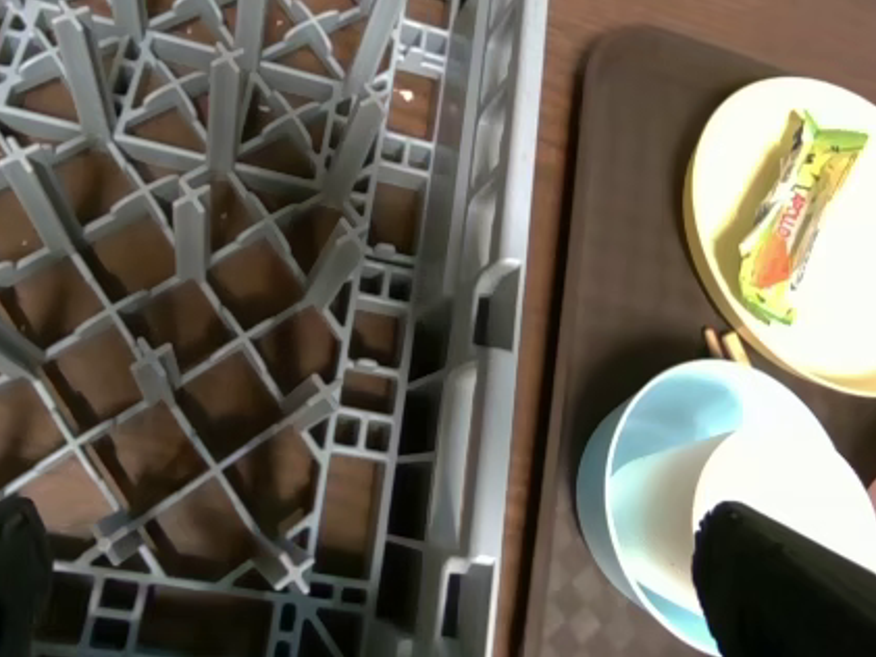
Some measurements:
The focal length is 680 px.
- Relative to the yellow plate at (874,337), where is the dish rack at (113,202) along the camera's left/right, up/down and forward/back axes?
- Left 15.5 in, up 2.5 in and back 2.8 in.
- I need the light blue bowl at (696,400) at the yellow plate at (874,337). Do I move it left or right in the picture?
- Right.
